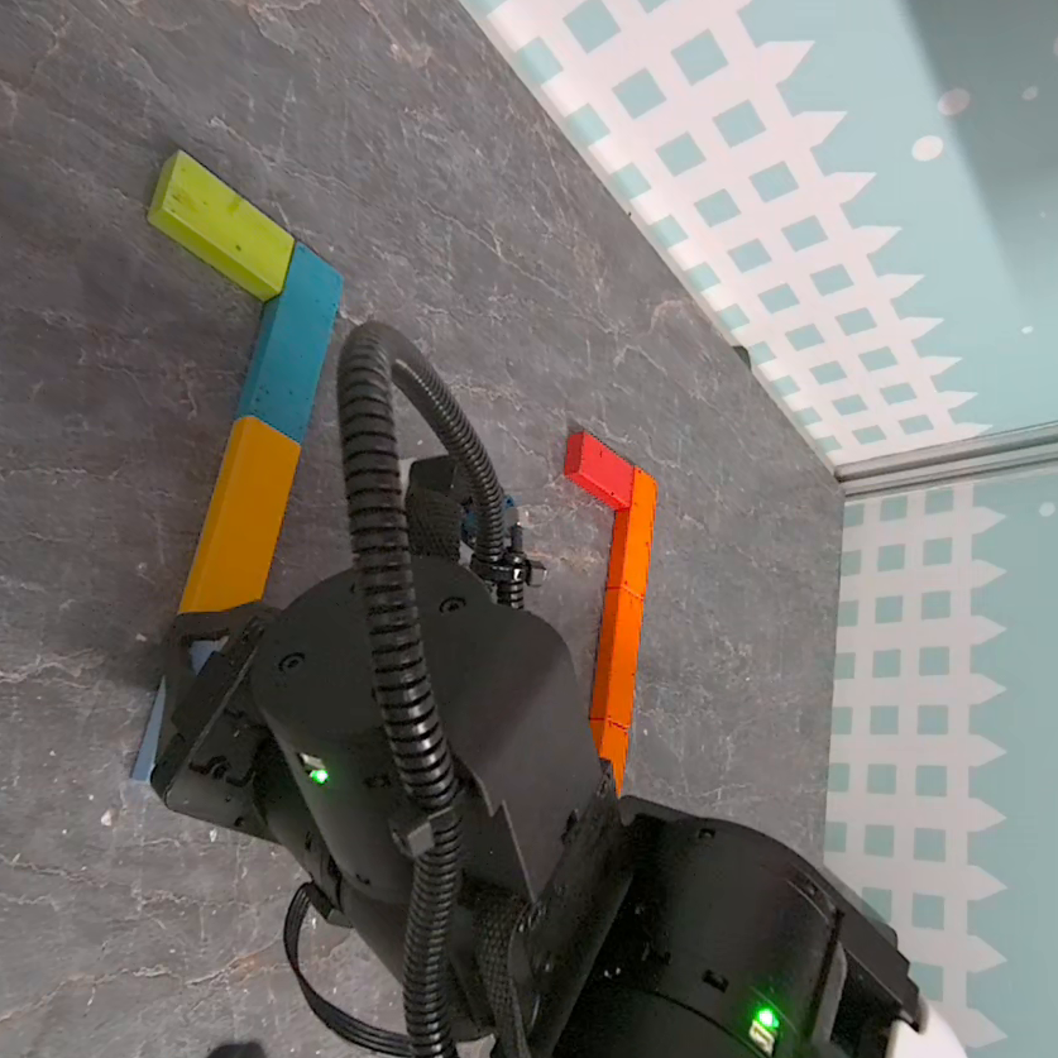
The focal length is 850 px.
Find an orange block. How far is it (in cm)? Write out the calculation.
Position in the image: (633, 523)
Endpoints: (625, 591), (641, 469)
Size in pixels = sqrt((641 - 625)**2 + (591 - 469)**2) = 123 px
Real size ~ 8.7 cm
Distance = focal length * real size / size in pixels = 850 * 8.7 / 123 = 60.1 cm
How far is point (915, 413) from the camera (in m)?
0.911
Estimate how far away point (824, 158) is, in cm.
64.5
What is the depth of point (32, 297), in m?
0.329
